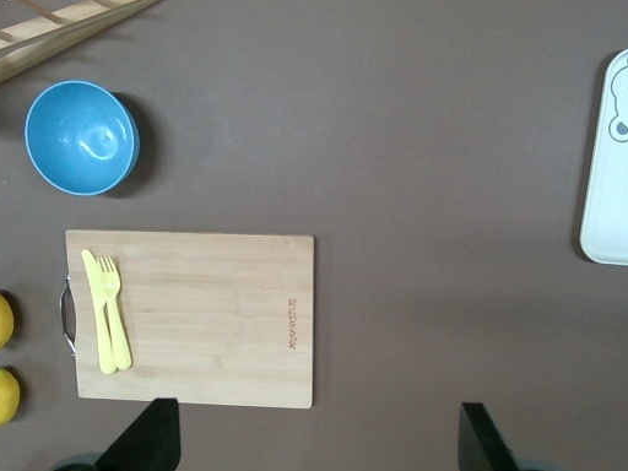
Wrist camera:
### Which would the camera see as farther away: the surface at (607, 169) or the surface at (87, 402)?
the surface at (87, 402)

### Which is the more distant of the surface at (70, 467) and the surface at (33, 330)?
the surface at (33, 330)

### How much distance separates the camera from the surface at (168, 66), in cm? Roughly is fine.
about 62 cm

### Please report the distance between the lens and the surface at (336, 70). Use cm. Roughly is fine.
about 60 cm

